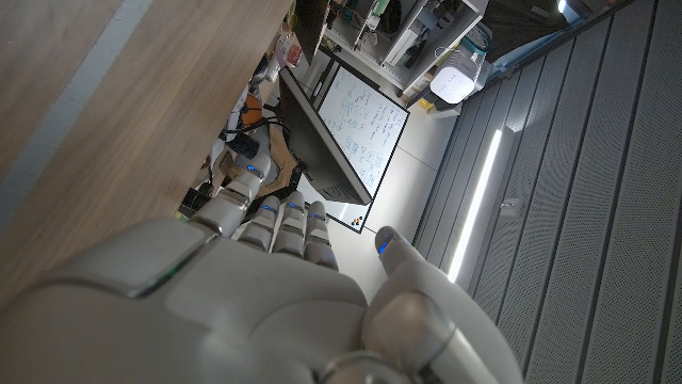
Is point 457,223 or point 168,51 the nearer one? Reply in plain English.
Point 168,51 is closest.
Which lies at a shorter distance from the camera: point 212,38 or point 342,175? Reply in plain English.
Looks like point 212,38.
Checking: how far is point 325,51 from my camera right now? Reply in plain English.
2.15 meters.
